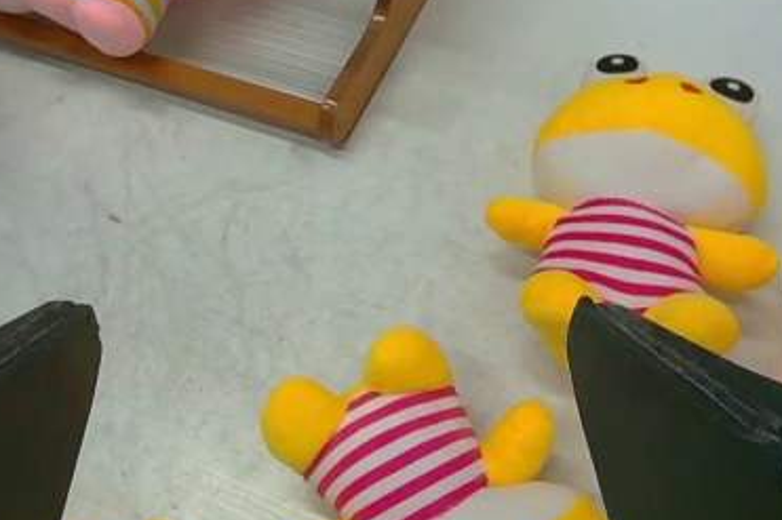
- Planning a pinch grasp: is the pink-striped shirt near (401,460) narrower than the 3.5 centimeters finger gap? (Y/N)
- N.
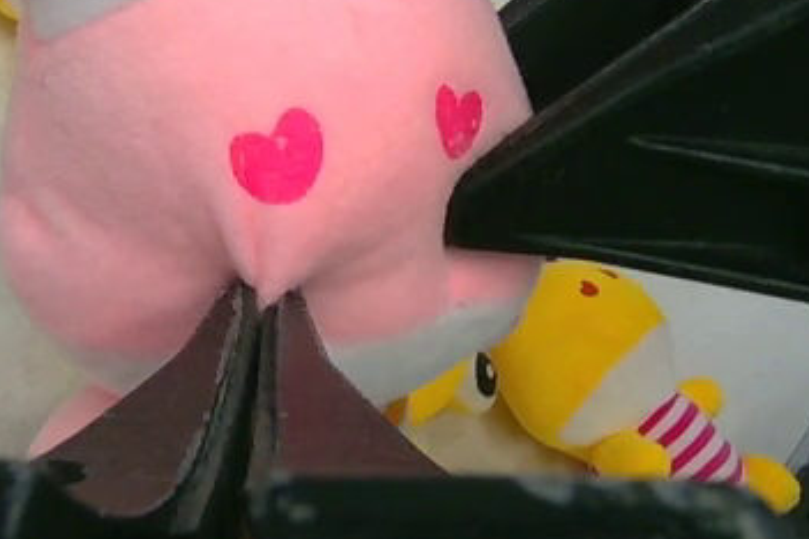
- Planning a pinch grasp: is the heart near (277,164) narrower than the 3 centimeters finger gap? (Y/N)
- Y.
